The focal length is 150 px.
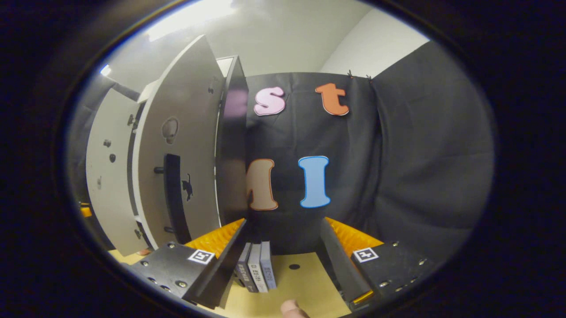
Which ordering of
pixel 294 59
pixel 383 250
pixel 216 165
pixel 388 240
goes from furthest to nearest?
pixel 294 59 > pixel 388 240 > pixel 216 165 > pixel 383 250

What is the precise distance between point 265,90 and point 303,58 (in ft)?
5.236

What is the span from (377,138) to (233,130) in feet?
2.802

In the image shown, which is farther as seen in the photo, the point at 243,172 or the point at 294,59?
the point at 294,59

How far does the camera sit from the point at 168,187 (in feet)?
0.439

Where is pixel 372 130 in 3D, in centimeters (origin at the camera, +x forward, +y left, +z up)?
(76.3, -56.8, 23.2)

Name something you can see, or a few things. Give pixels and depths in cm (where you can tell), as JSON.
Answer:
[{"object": "wooden floor", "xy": [305, 283]}, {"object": "dark handle", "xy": [173, 194], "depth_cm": 14.2}]

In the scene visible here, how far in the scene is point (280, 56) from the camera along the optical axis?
1.563 meters

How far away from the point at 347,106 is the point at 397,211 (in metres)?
0.805

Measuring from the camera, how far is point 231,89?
0.423 m

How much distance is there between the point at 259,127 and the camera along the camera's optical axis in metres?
0.807

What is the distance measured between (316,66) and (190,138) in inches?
98.42

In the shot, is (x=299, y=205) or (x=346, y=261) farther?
(x=299, y=205)

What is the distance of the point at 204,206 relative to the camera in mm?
284

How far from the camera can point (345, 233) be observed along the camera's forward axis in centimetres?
10.7

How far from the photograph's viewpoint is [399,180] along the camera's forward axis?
590 mm

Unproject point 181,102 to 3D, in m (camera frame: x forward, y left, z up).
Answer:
(0.199, 0.201, 0.133)

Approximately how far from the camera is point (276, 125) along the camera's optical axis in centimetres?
80.4
